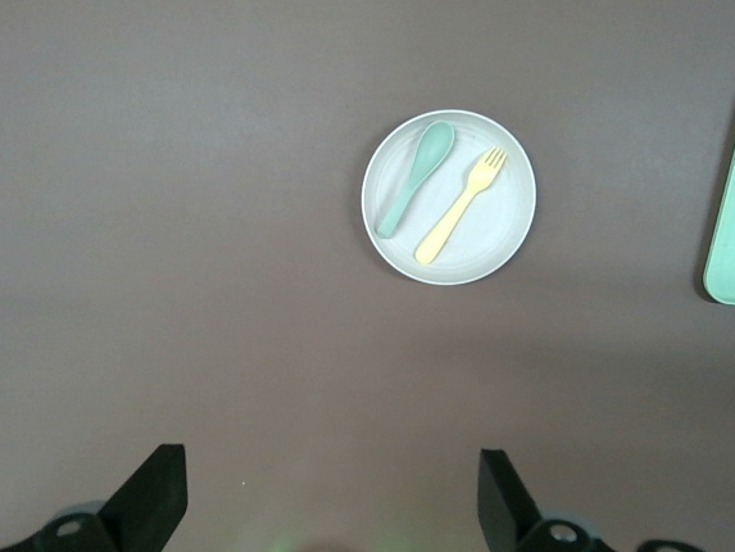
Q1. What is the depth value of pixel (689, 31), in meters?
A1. 0.557 m

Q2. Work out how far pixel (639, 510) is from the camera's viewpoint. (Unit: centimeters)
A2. 65.4 cm

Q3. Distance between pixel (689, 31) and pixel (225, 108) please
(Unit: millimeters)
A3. 531 mm

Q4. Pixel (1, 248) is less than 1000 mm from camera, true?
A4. Yes

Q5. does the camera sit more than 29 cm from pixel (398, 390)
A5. Yes

